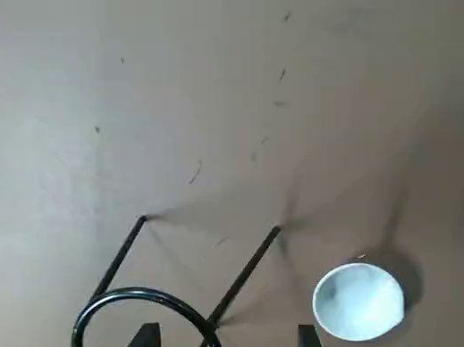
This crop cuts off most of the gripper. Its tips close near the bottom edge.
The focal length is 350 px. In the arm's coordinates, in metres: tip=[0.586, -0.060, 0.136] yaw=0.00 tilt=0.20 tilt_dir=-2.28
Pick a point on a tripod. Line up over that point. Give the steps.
Tripod: at (155, 343)
Where the gripper would land: (260, 241)
Error right in the image: about -0.027 m
Error up in the image: about 0.008 m (measured in the arm's xy plane; from this camera angle, the point appears below the landing spot)
Image right, in the arm's axes = (cos(yaw), sin(yaw)) = (cos(0.00), sin(0.00)) = (1.000, 0.000)
Image up, in the arm's axes = (-sin(yaw), cos(yaw)) = (0.000, 1.000)
Move = error right * image right + error up * image up = -0.027 * (1.000, 0.000) + 0.008 * (0.000, 1.000) = (-0.027, 0.008) m
New position = tip + move = (0.586, -0.060) + (-0.027, 0.008) = (0.559, -0.052) m
Distance to move = sqrt((-0.027)^2 + 0.008^2) = 0.028 m
Lined up already (within 0.02 m)? 0.028 >= 0.02, so no
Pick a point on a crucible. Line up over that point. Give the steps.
Crucible: at (359, 301)
Where the gripper would land: (260, 241)
Error right in the image: about 0.079 m
Error up in the image: about -0.045 m
Image right, in the arm's axes = (cos(yaw), sin(yaw)) = (cos(0.00), sin(0.00)) = (1.000, 0.000)
Image up, in the arm's axes = (-sin(yaw), cos(yaw)) = (0.000, 1.000)
Move = error right * image right + error up * image up = 0.079 * (1.000, 0.000) + (-0.045) * (0.000, 1.000) = (0.079, -0.045) m
New position = tip + move = (0.586, -0.060) + (0.079, -0.045) = (0.665, -0.105) m
Distance to move = sqrt(0.079^2 + (-0.045)^2) = 0.091 m
Lined up already (within 0.02 m)? 0.091 >= 0.02, so no
